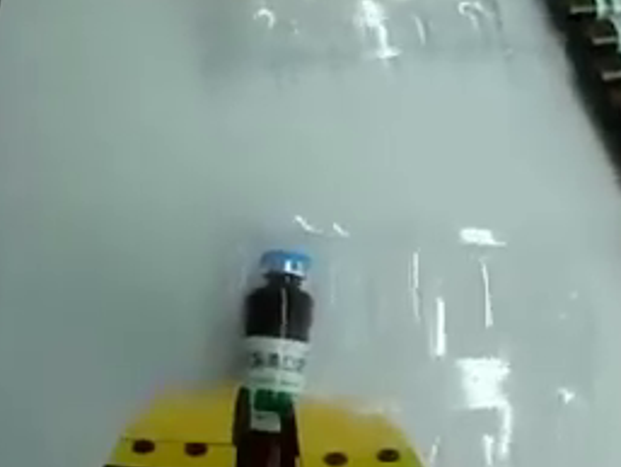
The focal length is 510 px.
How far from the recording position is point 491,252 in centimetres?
16.8

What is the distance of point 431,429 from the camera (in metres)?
0.148

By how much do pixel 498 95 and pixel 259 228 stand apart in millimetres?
108

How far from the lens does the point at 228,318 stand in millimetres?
157

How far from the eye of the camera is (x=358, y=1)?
20.4cm

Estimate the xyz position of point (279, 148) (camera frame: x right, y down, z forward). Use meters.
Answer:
(-0.011, -0.030, 0.178)

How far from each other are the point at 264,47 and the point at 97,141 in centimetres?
7.5

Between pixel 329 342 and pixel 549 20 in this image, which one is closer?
pixel 329 342

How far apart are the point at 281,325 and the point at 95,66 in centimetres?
13.4

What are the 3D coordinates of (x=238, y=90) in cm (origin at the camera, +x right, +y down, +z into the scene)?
(-2.7, -5.3, 18.5)

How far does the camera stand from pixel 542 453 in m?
0.145

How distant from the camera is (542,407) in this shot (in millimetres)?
151

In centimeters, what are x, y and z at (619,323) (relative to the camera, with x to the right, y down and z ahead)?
(11.1, 3.7, 16.1)

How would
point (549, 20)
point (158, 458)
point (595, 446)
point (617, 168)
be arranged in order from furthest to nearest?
point (549, 20) > point (617, 168) > point (595, 446) > point (158, 458)

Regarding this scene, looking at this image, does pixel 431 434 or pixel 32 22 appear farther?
pixel 32 22

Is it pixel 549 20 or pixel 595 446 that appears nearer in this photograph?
pixel 595 446

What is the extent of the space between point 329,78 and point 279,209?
5.7 centimetres

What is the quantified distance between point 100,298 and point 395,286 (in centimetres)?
9.5

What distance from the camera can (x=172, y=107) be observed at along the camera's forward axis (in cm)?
18.2

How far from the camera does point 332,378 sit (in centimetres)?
15.2

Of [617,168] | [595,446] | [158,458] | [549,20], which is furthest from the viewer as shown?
[549,20]

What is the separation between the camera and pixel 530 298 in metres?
0.163
